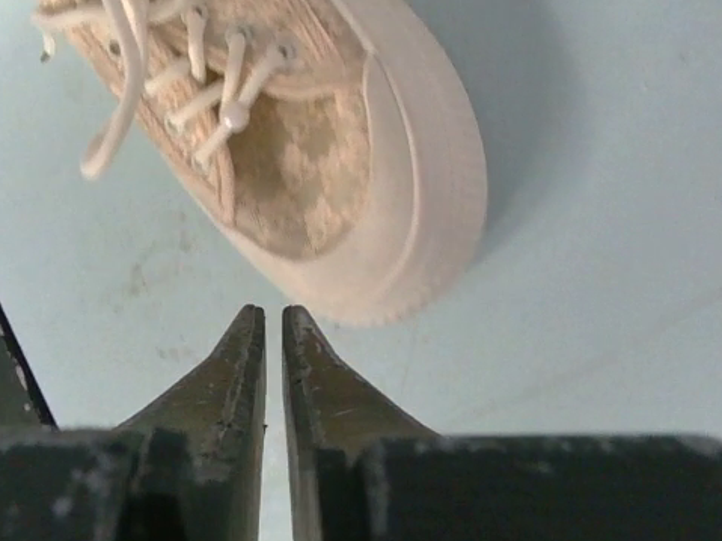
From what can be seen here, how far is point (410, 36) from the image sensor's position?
0.668 feet

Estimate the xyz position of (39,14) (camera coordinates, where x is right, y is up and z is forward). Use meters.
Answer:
(-0.112, 0.089, 0.209)

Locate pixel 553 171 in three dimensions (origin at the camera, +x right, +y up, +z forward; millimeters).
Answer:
(64, 34, 228)

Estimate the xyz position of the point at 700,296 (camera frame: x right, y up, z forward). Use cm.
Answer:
(10.6, -0.8, 22.1)

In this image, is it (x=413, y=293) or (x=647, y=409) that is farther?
(x=647, y=409)

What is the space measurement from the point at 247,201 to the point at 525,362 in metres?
0.12

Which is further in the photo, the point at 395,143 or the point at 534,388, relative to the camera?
the point at 534,388

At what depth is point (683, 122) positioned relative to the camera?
212 millimetres

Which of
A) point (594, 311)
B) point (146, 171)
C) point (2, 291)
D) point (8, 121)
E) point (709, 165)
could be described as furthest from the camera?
point (2, 291)

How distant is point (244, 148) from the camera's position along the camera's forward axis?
0.741 ft

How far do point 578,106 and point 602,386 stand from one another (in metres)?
0.10

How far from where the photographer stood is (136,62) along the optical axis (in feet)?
0.59

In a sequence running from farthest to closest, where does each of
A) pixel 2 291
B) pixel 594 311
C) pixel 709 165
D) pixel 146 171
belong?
pixel 2 291, pixel 146 171, pixel 594 311, pixel 709 165

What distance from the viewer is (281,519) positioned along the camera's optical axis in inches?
11.99

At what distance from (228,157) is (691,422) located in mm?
177

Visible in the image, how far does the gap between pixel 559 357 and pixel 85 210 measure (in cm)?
22.8

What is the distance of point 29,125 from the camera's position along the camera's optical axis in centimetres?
31.5

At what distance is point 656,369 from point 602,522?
0.22 meters

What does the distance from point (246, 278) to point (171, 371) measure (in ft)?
0.61

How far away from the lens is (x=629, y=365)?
234 mm

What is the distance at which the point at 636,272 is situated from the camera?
226 millimetres

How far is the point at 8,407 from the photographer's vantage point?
36.5cm

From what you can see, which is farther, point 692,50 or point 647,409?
point 647,409
